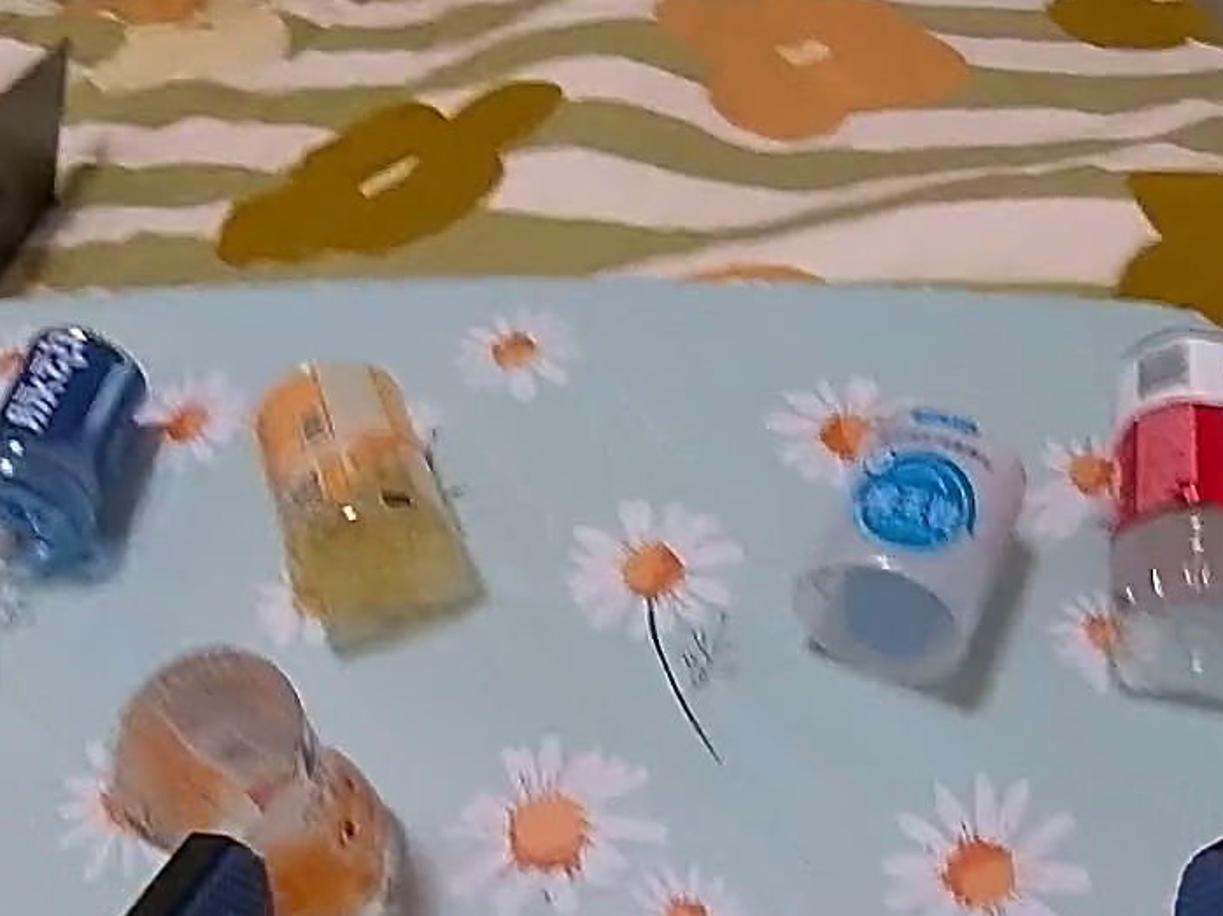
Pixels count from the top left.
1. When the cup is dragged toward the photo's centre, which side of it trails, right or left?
Right.
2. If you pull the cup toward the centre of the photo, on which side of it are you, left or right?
Left.
